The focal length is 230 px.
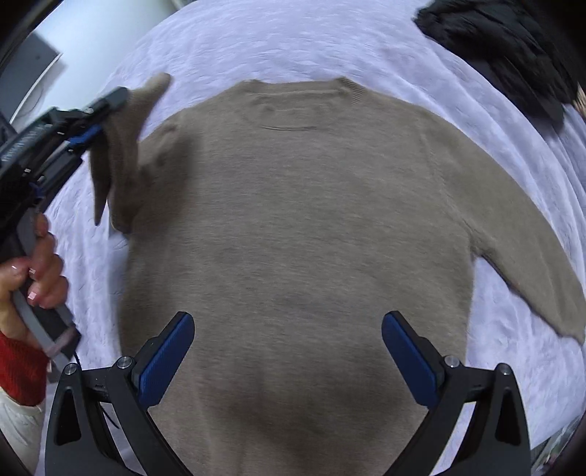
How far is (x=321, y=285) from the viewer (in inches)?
7.79

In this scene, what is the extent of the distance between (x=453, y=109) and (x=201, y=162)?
358mm

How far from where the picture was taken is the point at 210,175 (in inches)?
9.43

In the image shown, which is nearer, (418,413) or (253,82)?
(418,413)

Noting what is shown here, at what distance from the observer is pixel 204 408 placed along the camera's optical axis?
18.3cm

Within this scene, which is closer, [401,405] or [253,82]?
[401,405]

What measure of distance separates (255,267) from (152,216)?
0.150m

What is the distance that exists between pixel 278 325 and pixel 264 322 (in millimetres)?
13

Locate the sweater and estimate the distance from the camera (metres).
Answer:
(293, 227), 0.215 metres

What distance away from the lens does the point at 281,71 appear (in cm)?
26.4

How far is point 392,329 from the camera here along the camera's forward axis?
10.0 cm

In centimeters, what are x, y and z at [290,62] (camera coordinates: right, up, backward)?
(0.5, 29.5, -26.7)

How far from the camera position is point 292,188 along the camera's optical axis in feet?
0.733

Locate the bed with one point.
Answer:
(293, 40)

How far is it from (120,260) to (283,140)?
25.5cm

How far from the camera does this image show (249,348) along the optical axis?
19.4cm

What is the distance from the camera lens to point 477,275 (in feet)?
0.566

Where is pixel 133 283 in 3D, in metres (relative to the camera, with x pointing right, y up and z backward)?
(-0.185, -0.041, -0.225)
